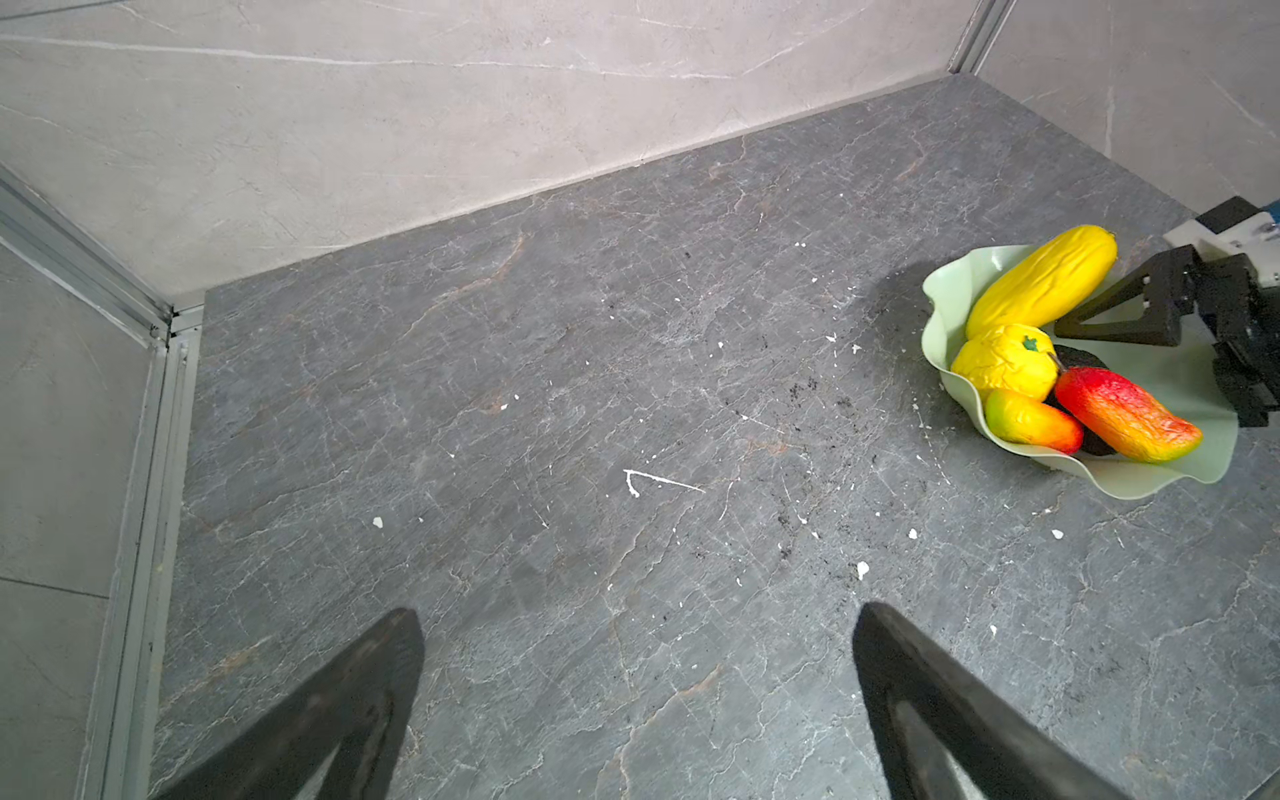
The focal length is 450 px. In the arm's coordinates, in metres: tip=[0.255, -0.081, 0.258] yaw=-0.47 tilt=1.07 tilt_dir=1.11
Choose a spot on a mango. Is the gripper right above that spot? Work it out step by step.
Mango: pixel (1100, 395)
Where the gripper would land: (645, 691)
Gap right in the image ≈ 0.342 m
Gap up in the image ≈ 0.166 m
Image right, in the arm's axes = (cos(yaw), sin(yaw)) = (cos(-0.47), sin(-0.47)) = (0.892, -0.453)
Image up, in the arm's axes = (-sin(yaw), cos(yaw)) = (0.453, 0.892)
Move = gap right × image right + gap up × image up = 0.342 × (0.892, -0.453) + 0.166 × (0.453, 0.892) = (0.380, -0.007) m
New position = tip + move = (0.255, -0.081) + (0.380, -0.007) = (0.635, -0.088) m
Length of the move = √(0.380² + (-0.007)²) = 0.380 m
Lined up (within 0.02 m)? 0.380 ≥ 0.02, so no
